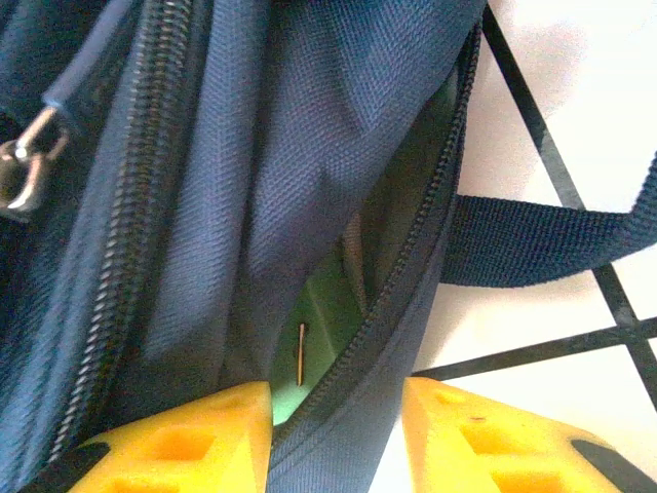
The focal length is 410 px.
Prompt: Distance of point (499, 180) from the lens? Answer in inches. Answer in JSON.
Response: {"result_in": 4.0}

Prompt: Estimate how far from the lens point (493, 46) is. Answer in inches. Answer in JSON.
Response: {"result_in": 4.1}

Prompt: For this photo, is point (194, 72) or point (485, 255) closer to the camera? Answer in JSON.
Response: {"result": "point (194, 72)"}

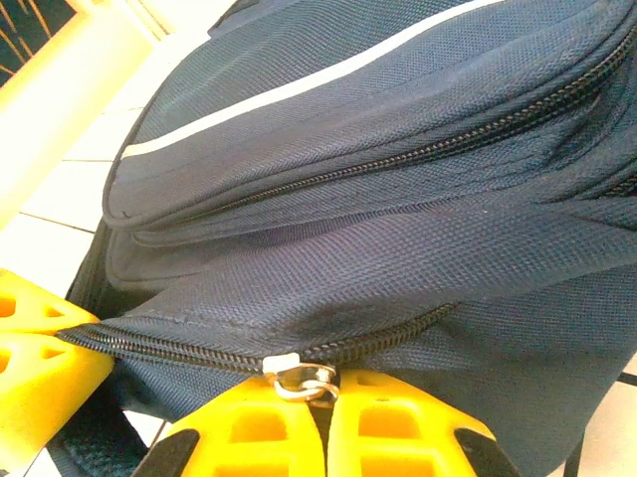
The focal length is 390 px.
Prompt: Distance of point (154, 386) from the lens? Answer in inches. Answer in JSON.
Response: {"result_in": 4.7}

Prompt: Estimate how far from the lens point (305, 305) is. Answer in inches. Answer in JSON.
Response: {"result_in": 3.1}

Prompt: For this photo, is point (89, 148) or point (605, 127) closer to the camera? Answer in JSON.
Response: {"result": "point (605, 127)"}

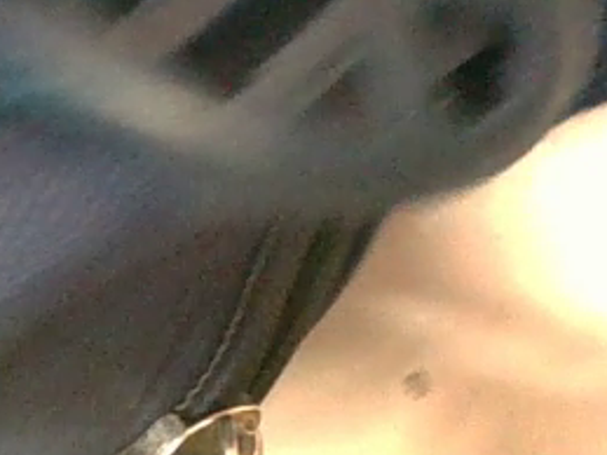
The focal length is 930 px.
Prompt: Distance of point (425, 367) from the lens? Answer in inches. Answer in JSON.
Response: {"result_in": 5.5}

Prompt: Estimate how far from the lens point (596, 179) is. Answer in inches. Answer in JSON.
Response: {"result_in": 5.7}

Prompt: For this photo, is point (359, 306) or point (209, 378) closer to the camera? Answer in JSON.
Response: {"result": "point (209, 378)"}

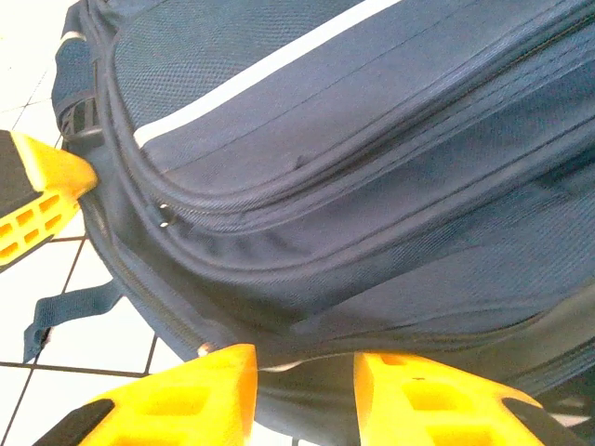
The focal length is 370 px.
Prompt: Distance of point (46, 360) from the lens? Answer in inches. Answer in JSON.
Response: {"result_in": 9.9}

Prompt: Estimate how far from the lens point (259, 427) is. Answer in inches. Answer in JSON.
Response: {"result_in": 7.2}

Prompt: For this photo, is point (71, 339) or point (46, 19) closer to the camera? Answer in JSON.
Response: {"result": "point (71, 339)"}

